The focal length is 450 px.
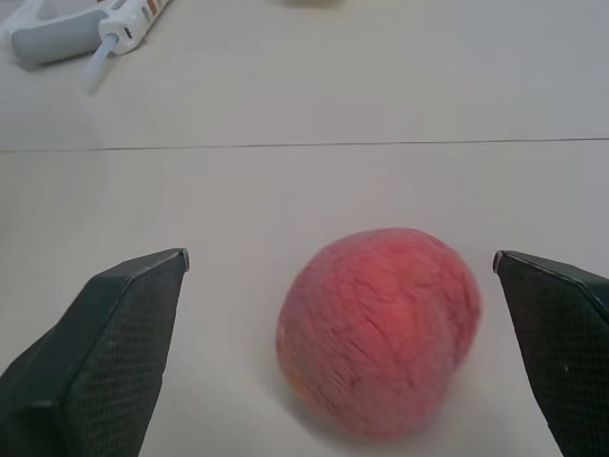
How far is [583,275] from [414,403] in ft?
0.198

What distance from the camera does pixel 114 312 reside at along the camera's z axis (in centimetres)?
6.5

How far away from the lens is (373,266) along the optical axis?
12.2 centimetres

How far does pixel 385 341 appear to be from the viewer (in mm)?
114

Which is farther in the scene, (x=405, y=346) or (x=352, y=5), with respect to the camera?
(x=352, y=5)

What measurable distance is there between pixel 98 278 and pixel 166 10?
0.437m

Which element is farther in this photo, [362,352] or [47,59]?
[47,59]

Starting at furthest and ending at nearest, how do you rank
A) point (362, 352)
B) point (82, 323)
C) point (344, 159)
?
1. point (344, 159)
2. point (362, 352)
3. point (82, 323)

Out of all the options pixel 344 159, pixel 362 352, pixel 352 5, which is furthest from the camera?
pixel 352 5

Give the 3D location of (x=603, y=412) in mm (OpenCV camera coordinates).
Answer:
(44, 27, 64)

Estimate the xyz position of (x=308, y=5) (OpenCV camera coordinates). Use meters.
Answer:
(0.003, -0.188, 0.373)

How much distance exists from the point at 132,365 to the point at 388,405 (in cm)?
7.3

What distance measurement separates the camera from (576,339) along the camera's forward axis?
0.071 meters

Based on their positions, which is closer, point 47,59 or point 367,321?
point 367,321

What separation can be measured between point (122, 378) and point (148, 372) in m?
0.011

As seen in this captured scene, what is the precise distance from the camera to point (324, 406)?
4.91 inches

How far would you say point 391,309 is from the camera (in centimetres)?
11.7

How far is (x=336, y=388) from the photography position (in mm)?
119

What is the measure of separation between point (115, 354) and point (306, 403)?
0.265ft

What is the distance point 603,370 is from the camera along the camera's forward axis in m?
0.064

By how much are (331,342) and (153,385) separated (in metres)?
0.051

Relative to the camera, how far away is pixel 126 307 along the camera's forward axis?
69 mm

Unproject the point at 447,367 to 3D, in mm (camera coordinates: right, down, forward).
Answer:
(40, 39, 124)
